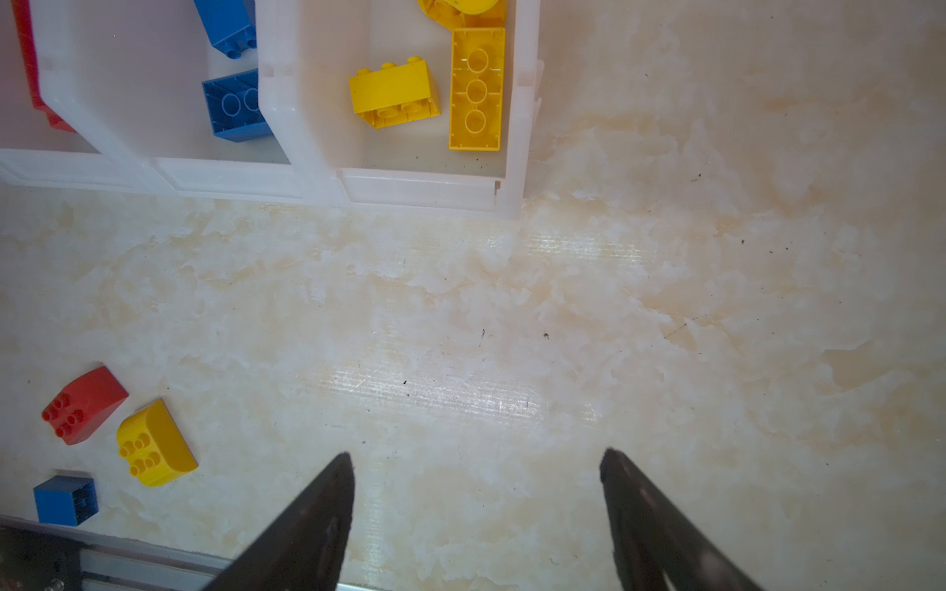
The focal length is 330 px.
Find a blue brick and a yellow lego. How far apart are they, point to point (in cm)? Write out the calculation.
Blue brick: at (231, 93), depth ~ 21.5 cm
Yellow lego: at (152, 446), depth ~ 26.5 cm
Difference across the image ~ 25.9 cm
Depth difference = 26.5 - 21.5 = 5.0 cm
Distance = sqrt(difference across the image**2 + depth difference**2) = sqrt(25.9**2 + 5.0**2) = 26.4 cm
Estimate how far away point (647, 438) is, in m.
0.240
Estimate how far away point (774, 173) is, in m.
0.209
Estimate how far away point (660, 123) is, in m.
0.213
